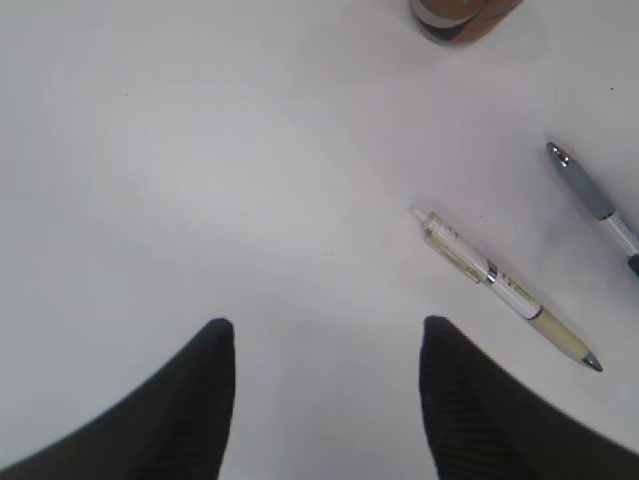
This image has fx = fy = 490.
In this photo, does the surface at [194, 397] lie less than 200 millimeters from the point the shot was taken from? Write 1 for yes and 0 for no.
1
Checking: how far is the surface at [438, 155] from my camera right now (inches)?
approx. 11.5 inches
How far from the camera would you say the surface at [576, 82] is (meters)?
approx. 0.304 meters
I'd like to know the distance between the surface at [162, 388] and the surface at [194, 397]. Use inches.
approx. 0.2 inches
